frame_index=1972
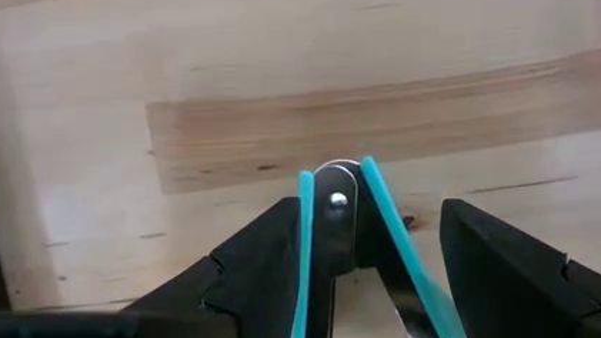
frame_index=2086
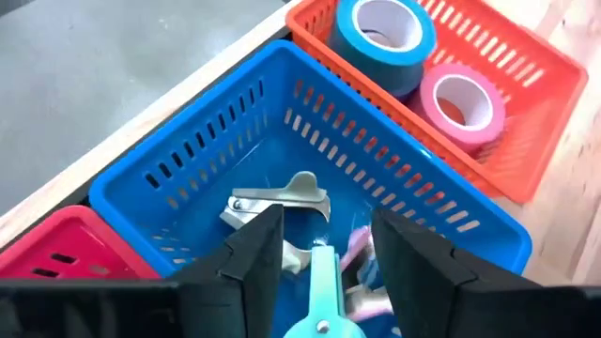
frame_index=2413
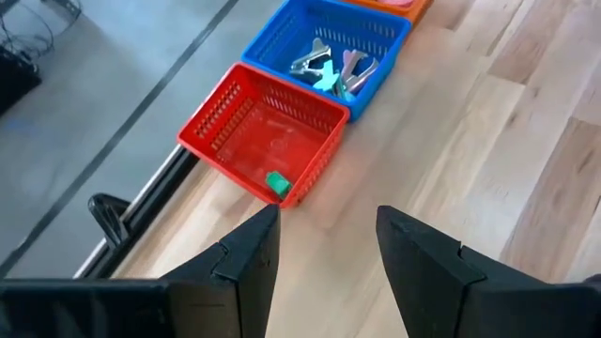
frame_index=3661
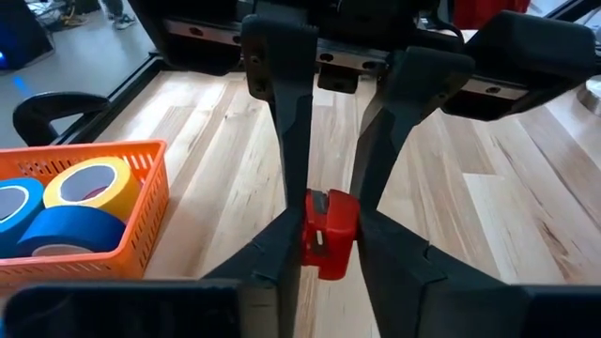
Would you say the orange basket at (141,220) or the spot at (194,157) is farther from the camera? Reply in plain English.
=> The spot at (194,157) sits farther back.
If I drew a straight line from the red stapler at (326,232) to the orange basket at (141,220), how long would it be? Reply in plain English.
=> About 173 millimeters.
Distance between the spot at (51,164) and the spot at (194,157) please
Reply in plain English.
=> Roughly 122 millimeters.
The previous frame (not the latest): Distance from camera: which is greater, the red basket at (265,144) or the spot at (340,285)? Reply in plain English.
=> The red basket at (265,144), by depth.
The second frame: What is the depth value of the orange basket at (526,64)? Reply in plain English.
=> Looks like 203 millimeters.
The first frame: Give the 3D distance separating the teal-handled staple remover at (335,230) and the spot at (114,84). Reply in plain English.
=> ~72 millimeters
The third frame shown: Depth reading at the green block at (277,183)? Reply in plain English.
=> Depth: 307 millimeters.
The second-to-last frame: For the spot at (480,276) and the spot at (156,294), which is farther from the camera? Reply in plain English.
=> The spot at (480,276) is further.
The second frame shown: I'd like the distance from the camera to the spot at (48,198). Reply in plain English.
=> It's 159 millimeters away.
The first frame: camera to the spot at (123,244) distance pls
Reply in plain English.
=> 136 millimeters from the camera.
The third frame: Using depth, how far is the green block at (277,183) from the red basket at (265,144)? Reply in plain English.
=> Close to 65 millimeters.
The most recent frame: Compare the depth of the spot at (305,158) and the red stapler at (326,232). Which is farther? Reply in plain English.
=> I think the spot at (305,158).
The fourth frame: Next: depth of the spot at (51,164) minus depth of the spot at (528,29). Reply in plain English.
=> About 140 millimeters.
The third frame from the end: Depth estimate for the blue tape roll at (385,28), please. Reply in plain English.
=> 190 millimeters.
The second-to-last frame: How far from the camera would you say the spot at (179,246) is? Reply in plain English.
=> Looks like 332 millimeters.
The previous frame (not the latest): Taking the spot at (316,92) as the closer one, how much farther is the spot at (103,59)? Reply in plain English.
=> It's 1648 millimeters farther away.
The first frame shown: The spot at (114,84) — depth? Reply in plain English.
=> The camera is 129 millimeters from the spot at (114,84).
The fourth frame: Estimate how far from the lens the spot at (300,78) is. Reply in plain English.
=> Its depth is about 124 millimeters.
